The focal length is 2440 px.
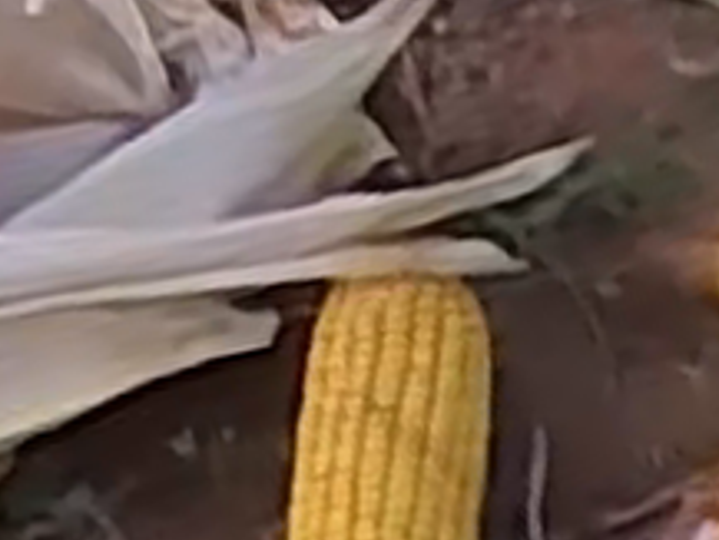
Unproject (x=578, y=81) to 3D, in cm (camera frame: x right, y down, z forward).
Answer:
(8.8, -7.7, 98.9)

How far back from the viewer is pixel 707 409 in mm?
873

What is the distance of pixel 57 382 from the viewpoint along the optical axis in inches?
33.39

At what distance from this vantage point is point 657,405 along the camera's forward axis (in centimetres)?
88.3

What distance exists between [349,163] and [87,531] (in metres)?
0.18

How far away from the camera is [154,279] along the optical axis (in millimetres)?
851

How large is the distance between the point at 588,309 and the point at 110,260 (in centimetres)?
17.1

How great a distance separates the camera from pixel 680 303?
2.900 feet

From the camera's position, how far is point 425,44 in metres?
1.02

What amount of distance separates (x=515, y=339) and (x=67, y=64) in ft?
0.71

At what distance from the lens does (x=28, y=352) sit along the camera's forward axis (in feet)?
2.81

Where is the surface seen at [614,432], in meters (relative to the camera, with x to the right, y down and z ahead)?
(0.093, 0.060, 0.891)

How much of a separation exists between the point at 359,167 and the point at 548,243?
0.252 ft

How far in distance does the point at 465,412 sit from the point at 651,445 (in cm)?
9.3

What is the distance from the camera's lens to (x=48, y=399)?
0.84m

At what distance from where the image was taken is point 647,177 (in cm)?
94.8

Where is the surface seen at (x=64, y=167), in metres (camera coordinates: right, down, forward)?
(-0.114, -0.040, 0.976)
